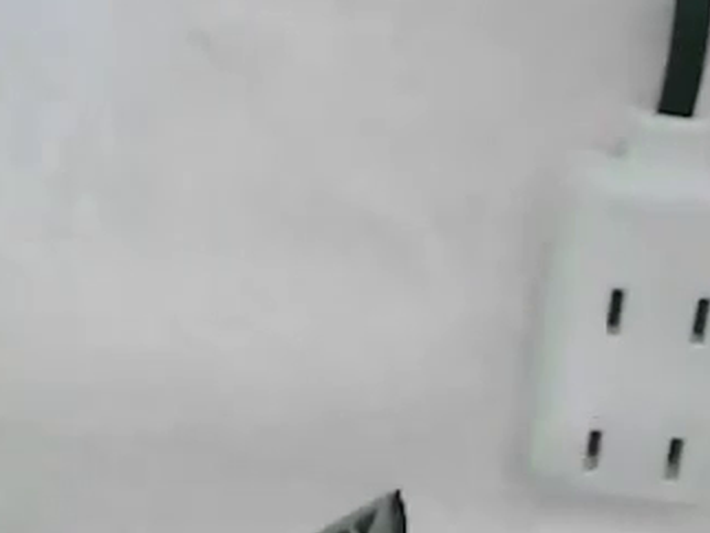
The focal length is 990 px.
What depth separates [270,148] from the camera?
5.95 inches

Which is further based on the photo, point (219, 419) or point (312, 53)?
point (219, 419)

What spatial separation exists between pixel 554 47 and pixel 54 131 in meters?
0.07

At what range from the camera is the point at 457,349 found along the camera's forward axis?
0.16m

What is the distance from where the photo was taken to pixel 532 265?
15.4cm

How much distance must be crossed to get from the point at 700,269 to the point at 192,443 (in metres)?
0.09

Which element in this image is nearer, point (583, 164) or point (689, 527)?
point (583, 164)

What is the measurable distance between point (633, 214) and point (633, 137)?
0.01 m

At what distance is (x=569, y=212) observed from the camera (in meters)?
0.15

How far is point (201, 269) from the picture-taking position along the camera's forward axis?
159 millimetres

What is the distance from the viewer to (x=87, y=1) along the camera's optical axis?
0.15m

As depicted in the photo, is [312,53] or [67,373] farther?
[67,373]

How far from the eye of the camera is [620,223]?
0.15 metres

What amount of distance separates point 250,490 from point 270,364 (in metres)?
0.03

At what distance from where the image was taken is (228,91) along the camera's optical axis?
14.9 cm

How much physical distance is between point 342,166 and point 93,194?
0.04 meters

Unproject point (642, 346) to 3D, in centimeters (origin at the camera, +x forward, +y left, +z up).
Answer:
(15.7, -4.6, -1.3)

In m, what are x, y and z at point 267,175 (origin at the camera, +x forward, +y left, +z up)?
(0.152, 0.013, 0.014)

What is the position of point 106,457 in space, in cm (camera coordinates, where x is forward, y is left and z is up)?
(17.2, 4.2, -3.2)

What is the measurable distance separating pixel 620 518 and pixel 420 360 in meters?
0.05

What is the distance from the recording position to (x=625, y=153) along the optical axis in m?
0.15
